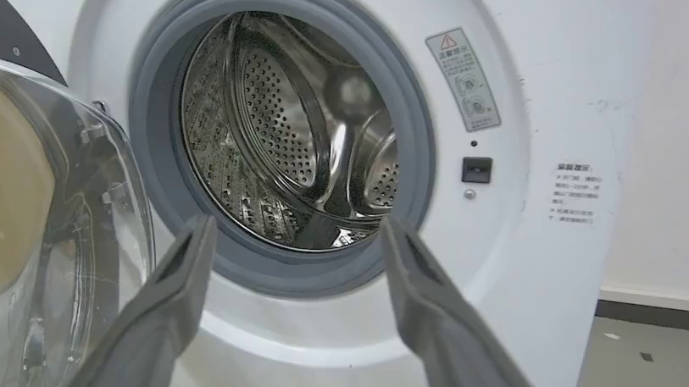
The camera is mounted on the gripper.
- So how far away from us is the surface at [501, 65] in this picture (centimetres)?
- From the lens, the surface at [501, 65] is about 33 centimetres away.
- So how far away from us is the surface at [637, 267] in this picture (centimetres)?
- From the lens, the surface at [637, 267] is about 85 centimetres away.
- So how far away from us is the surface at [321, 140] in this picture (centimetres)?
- From the lens, the surface at [321, 140] is about 80 centimetres away.
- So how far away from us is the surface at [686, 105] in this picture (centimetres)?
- From the lens, the surface at [686, 105] is about 73 centimetres away.
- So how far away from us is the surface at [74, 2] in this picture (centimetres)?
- From the lens, the surface at [74, 2] is about 40 centimetres away.
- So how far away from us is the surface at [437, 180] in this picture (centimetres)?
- From the lens, the surface at [437, 180] is about 38 centimetres away.
